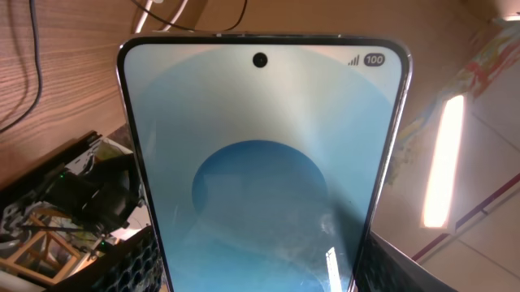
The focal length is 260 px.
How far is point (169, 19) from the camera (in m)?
0.593
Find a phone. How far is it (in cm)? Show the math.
Pixel: (264, 112)
Opposite edges: (138, 163), (387, 163)
Size in the image = 387 - 138 = 249 px
Physical size ≈ 7.1 cm
Depth = focal length × physical size / size in the image = 260 × 7.1 / 249 = 7.4 cm
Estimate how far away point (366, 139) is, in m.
0.071
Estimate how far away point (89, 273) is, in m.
0.060
